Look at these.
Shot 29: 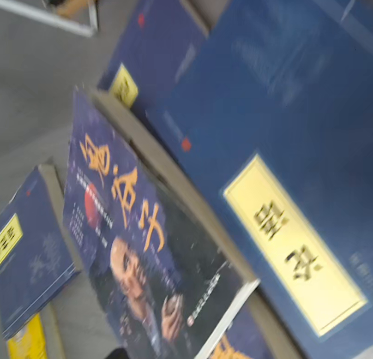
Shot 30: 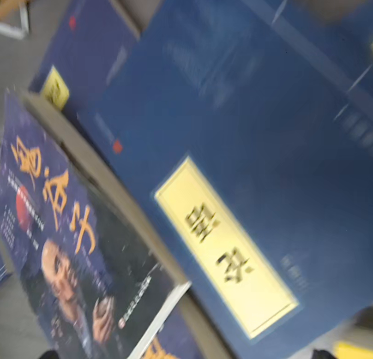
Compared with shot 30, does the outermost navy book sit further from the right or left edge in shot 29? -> left
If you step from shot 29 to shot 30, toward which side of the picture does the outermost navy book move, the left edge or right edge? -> left edge
